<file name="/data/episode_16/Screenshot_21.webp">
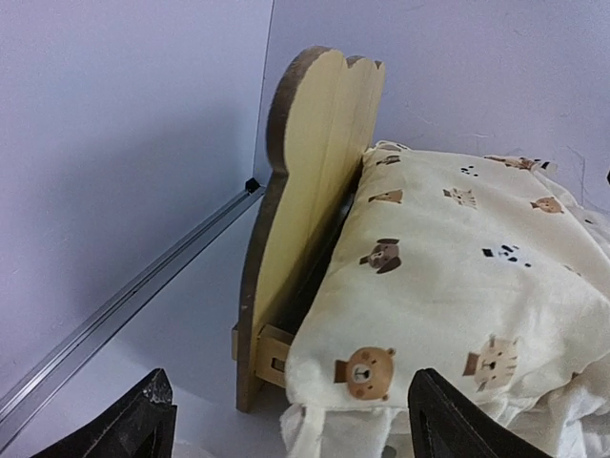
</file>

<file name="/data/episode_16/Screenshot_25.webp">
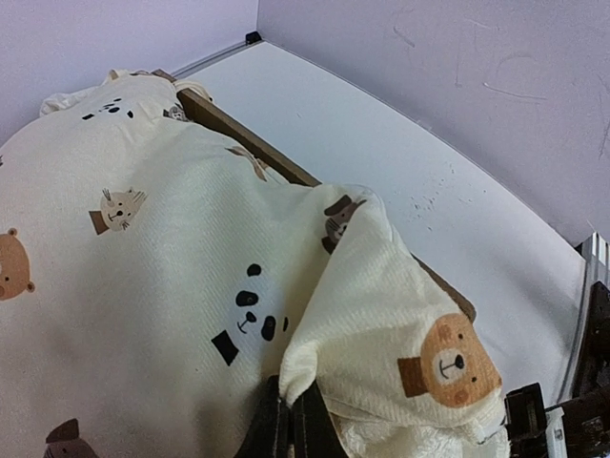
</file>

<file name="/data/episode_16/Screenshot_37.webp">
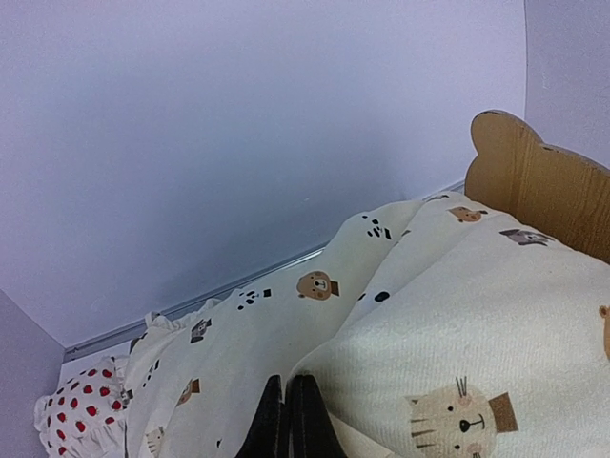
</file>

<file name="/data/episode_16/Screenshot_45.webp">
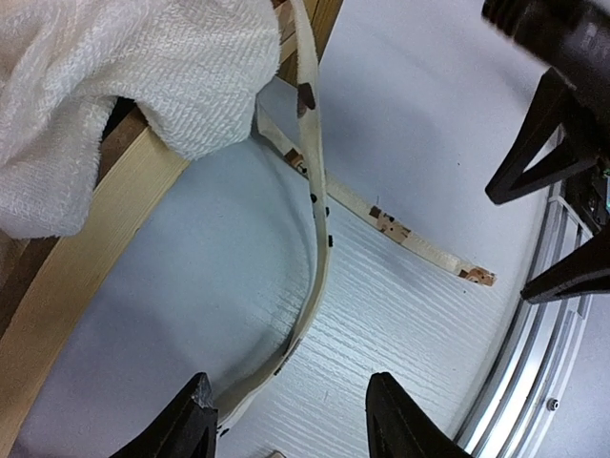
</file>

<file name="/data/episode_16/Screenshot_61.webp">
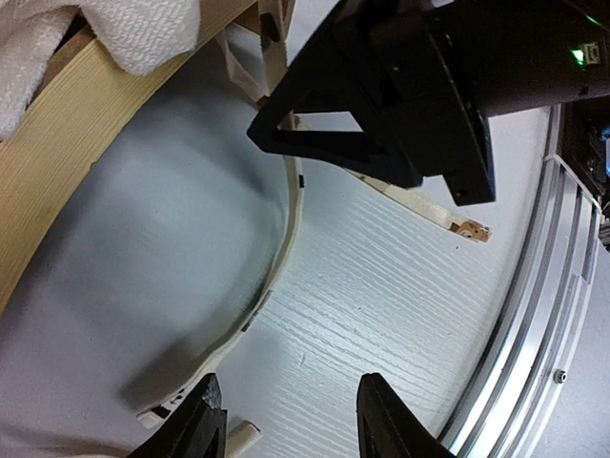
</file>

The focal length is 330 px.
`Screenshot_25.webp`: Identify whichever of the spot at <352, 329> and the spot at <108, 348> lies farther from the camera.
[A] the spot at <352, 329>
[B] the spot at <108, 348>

[B] the spot at <108, 348>

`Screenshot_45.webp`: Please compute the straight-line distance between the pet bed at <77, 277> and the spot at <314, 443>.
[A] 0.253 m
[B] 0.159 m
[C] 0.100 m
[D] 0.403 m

[B] 0.159 m

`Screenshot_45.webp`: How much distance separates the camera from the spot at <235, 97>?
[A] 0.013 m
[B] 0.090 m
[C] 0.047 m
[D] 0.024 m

[B] 0.090 m

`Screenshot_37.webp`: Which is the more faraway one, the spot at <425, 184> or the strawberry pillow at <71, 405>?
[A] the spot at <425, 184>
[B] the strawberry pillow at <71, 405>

[A] the spot at <425, 184>

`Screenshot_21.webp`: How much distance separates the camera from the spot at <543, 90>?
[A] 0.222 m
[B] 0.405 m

[B] 0.405 m

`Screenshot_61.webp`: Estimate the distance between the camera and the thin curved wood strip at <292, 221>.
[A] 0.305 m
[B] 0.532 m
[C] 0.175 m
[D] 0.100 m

[C] 0.175 m

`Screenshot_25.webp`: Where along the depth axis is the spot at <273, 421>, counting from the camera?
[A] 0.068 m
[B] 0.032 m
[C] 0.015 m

[A] 0.068 m

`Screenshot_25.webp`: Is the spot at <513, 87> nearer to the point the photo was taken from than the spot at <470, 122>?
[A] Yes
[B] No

[A] Yes

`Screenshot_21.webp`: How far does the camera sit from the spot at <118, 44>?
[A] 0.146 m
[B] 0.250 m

[B] 0.250 m

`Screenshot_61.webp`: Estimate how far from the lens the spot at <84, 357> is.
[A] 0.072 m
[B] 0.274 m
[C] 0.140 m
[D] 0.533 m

[C] 0.140 m

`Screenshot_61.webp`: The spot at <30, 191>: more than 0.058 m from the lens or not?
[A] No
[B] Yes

[B] Yes

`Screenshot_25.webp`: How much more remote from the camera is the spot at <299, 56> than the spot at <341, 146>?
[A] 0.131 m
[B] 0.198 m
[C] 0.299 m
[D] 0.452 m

[A] 0.131 m

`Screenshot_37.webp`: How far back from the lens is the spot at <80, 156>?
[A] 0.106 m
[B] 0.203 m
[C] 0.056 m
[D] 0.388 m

[D] 0.388 m

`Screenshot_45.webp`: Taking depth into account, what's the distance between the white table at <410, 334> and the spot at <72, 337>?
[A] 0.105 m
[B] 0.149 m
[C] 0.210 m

[C] 0.210 m

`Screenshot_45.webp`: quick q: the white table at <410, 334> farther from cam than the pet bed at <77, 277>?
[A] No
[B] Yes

[B] Yes

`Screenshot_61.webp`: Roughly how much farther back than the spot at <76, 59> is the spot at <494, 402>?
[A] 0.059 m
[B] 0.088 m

[B] 0.088 m

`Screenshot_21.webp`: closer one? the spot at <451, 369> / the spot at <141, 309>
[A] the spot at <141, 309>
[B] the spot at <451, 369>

[B] the spot at <451, 369>

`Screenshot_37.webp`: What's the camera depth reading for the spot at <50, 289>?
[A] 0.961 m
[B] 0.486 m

[B] 0.486 m

